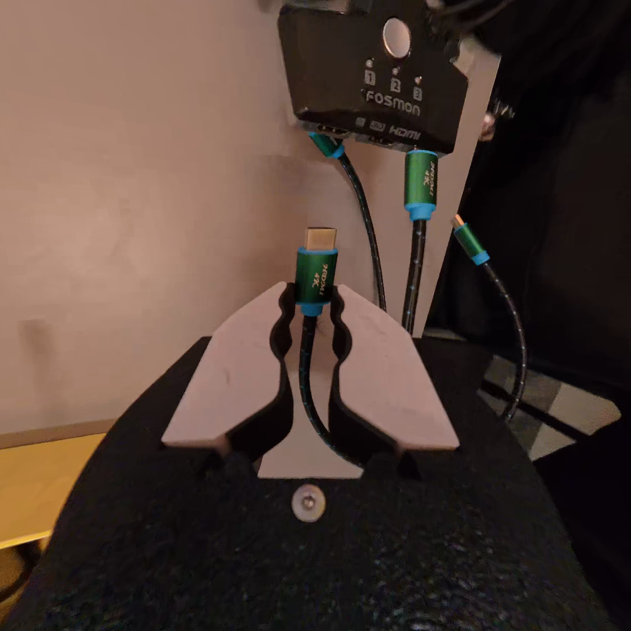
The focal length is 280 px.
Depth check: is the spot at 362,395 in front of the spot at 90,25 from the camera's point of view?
Yes
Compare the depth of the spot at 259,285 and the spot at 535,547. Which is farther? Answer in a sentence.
Of the pair the spot at 259,285 and the spot at 535,547, the one farther out is the spot at 259,285.
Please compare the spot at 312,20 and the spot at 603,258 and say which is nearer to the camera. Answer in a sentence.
When the spot at 312,20 and the spot at 603,258 are compared by distance to the camera, the closer is the spot at 312,20.
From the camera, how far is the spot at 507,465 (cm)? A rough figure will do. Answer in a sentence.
The camera is separated from the spot at 507,465 by 6 centimetres.
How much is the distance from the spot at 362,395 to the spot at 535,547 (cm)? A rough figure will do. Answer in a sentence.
In the real scene, the spot at 362,395 and the spot at 535,547 are separated by 4 centimetres, point to point.
